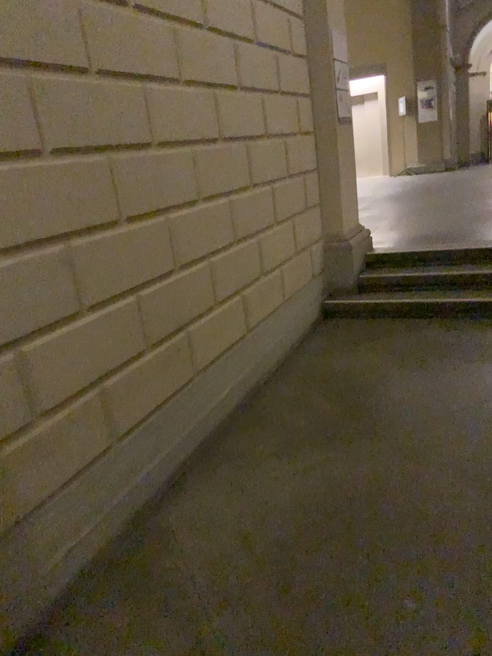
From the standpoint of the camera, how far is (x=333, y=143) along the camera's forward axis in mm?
4594

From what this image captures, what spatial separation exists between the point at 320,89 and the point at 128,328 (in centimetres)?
321

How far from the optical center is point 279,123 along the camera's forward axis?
3795 millimetres

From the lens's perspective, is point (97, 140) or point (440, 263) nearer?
point (97, 140)

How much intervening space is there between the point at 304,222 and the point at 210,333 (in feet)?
5.67

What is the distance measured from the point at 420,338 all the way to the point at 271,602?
2.47 metres

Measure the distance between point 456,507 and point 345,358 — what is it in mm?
1643

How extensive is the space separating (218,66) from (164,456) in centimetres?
207

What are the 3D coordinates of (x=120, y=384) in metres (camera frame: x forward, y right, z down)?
(2.19, -0.50, 0.26)

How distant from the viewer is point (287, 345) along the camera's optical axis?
12.5 feet

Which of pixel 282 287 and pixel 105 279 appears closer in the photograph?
pixel 105 279

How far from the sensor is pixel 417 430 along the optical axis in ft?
8.60

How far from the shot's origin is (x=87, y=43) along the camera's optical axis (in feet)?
6.60

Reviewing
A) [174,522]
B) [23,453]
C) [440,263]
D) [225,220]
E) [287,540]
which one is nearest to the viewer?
[23,453]

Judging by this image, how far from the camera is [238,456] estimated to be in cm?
263

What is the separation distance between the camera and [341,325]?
14.0 ft

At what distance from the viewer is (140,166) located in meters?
2.32

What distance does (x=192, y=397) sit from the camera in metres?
2.70

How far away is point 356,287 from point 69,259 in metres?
3.21

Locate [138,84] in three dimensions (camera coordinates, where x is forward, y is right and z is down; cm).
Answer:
(231, -45, -100)

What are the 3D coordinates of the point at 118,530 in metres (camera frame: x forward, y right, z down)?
(2.13, -0.50, 0.82)

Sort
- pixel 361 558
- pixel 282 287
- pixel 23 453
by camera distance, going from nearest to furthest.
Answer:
pixel 23 453 → pixel 361 558 → pixel 282 287

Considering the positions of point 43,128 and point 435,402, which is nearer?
point 43,128
